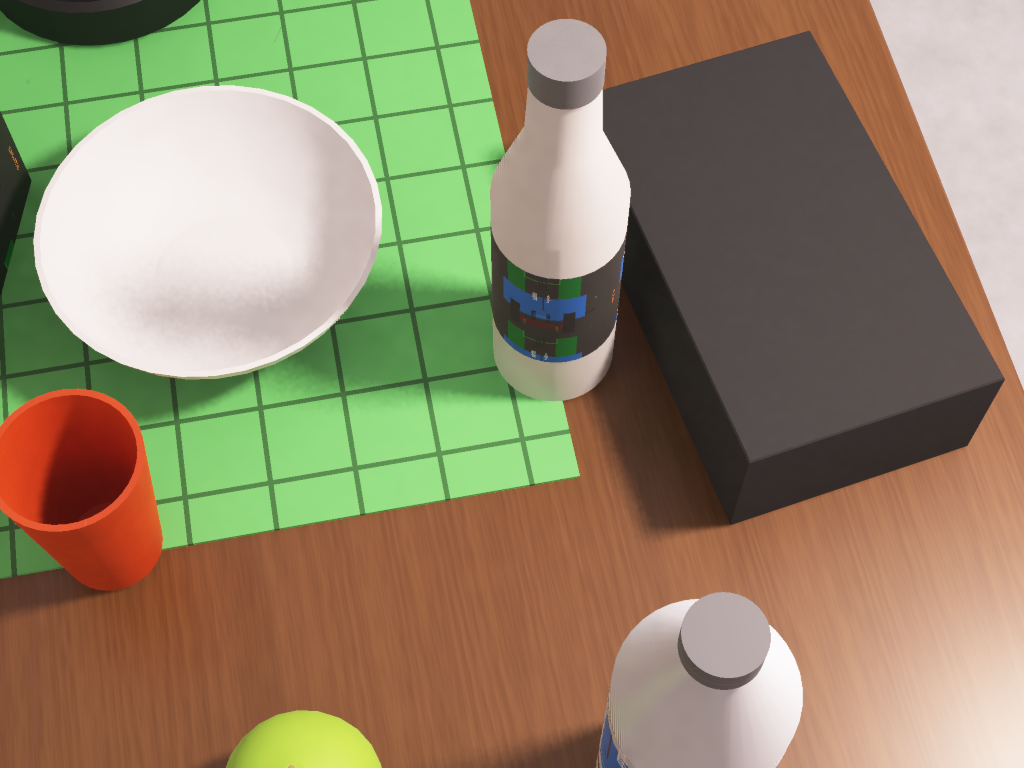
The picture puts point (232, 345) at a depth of 81.6 centimeters.
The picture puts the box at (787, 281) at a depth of 76.0 centimeters.
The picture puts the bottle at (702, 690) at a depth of 56.0 centimeters.
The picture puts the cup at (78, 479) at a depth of 75.5 centimeters.
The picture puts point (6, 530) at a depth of 77.6 centimeters.
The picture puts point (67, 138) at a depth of 88.2 centimeters.
